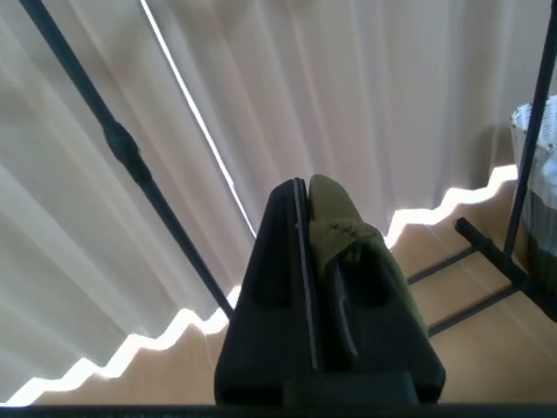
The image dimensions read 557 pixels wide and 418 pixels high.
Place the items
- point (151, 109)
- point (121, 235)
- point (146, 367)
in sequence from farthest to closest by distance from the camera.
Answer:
1. point (146, 367)
2. point (121, 235)
3. point (151, 109)

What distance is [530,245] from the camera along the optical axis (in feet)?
3.163

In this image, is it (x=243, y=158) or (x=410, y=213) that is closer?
(x=243, y=158)

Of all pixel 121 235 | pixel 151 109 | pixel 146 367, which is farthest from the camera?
pixel 146 367

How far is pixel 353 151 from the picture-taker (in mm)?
1002

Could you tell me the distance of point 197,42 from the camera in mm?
713

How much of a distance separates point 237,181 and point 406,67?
49.0cm

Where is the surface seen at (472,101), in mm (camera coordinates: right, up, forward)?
(527, 293, 1031)

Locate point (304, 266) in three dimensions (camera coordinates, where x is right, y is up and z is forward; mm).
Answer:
(6, -14, 92)

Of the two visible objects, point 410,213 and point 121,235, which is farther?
point 410,213

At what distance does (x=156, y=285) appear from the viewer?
1.097 meters

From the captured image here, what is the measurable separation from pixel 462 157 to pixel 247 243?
69.5 cm

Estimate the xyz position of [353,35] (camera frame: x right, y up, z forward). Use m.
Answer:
(0.154, 0.360, 0.785)

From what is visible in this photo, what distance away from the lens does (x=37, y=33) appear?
621mm

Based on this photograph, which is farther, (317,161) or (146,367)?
(146,367)

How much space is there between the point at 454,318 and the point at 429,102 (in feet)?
1.877

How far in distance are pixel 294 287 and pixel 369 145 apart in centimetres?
94.7

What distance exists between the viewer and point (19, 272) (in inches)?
36.22

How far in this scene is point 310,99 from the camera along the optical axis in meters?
0.886

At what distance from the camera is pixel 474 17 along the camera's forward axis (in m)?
0.879

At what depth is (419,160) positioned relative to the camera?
1105mm

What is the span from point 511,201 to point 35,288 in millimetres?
1389

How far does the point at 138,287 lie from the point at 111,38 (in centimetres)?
66.2
